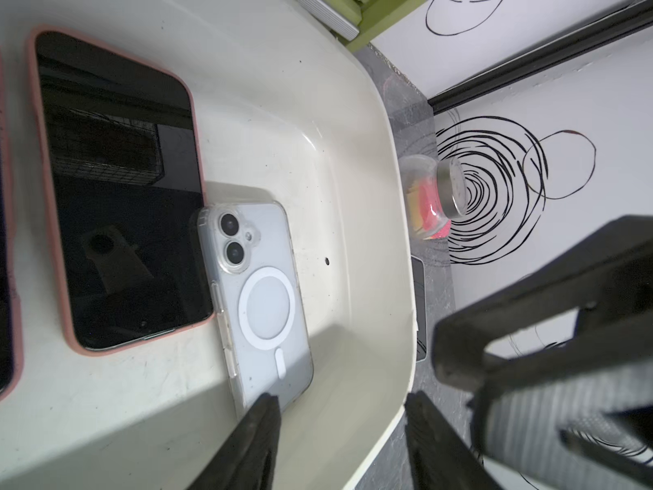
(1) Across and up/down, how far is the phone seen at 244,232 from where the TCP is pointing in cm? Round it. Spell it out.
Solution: seven centimetres left, then one centimetre up
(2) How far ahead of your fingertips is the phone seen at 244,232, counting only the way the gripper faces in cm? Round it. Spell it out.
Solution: eleven centimetres
